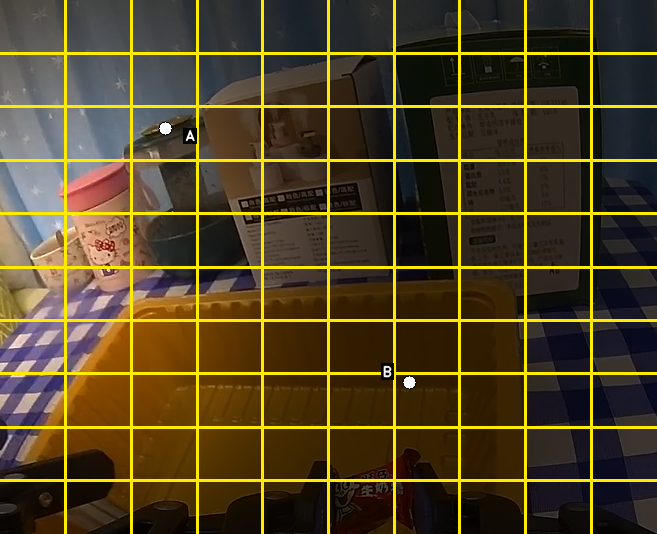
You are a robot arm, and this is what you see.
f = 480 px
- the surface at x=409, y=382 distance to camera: 291 millimetres
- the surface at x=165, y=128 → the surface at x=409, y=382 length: 357 millimetres
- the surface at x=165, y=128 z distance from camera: 472 millimetres
